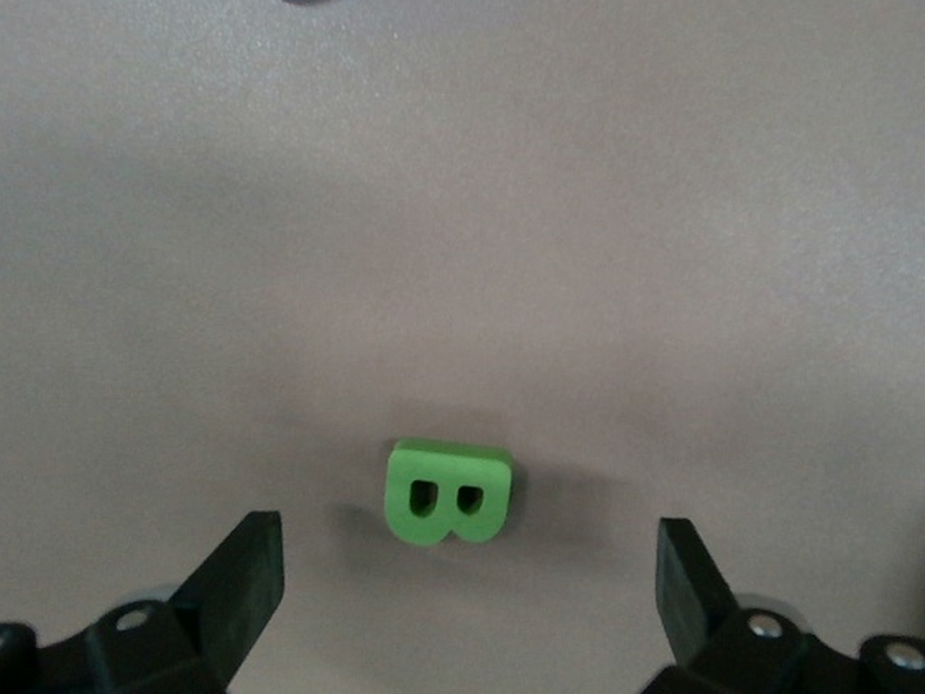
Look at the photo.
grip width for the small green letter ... 2.9 cm
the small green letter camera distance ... 15.3 cm
